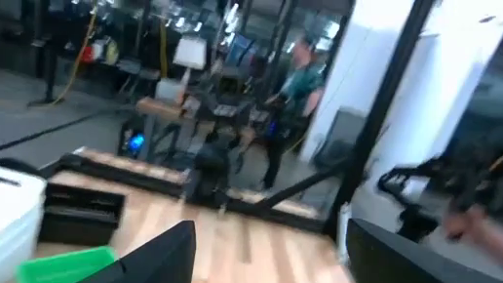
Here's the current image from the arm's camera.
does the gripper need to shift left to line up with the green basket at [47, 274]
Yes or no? Yes
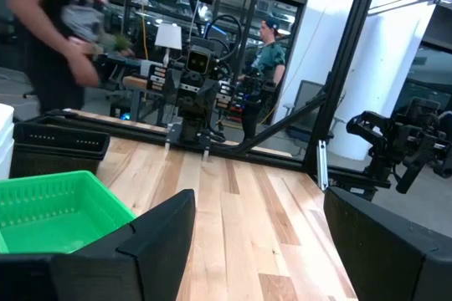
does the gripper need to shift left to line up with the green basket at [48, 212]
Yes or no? Yes
